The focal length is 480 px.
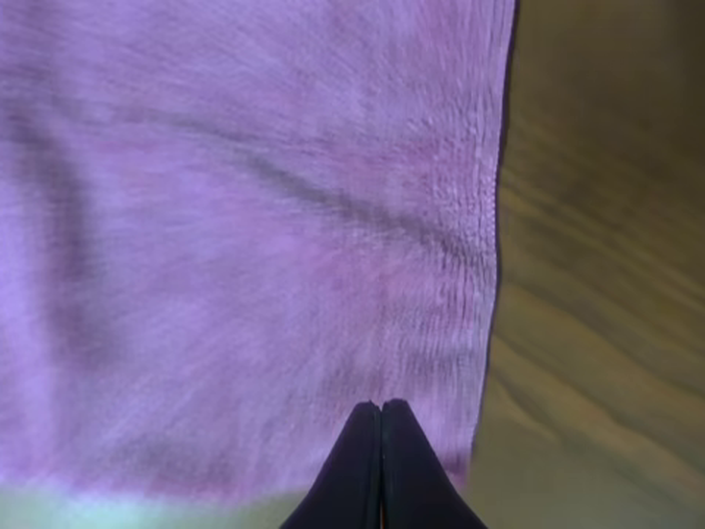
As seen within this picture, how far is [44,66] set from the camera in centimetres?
18.6

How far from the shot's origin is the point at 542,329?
19.4 cm

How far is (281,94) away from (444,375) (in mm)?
129

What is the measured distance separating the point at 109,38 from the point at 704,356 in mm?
270

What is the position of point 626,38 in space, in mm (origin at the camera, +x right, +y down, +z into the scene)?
(103, -85, 173)

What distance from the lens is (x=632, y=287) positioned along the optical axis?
189 millimetres

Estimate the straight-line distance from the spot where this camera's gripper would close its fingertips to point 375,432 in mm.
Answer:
19

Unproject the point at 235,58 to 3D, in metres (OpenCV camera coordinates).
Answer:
(-0.044, -0.078, 0.181)

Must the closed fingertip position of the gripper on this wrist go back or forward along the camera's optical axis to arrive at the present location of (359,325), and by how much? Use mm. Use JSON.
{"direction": "forward", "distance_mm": 99}

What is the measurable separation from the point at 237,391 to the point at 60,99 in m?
0.134

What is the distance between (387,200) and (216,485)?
144 millimetres

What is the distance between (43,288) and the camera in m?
0.200

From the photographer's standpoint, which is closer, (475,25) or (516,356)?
(475,25)

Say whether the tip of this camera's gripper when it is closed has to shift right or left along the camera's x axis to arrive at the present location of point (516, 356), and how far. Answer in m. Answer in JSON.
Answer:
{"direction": "right", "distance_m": 0.064}

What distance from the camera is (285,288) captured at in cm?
19.3

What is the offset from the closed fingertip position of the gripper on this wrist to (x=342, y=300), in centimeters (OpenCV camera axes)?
(-0.8, -2.0, 9.8)

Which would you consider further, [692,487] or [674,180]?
[692,487]

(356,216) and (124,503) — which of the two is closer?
(356,216)

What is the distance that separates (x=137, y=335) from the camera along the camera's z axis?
7.92 inches

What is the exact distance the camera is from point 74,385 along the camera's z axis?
0.208 metres

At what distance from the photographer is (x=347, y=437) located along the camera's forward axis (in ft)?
0.250

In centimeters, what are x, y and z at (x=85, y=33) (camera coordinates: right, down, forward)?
(-10.0, -8.7, 18.2)

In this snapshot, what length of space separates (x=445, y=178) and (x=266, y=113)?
7.3 centimetres

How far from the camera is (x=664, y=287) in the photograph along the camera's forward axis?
188mm

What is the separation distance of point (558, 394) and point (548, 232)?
7.0cm
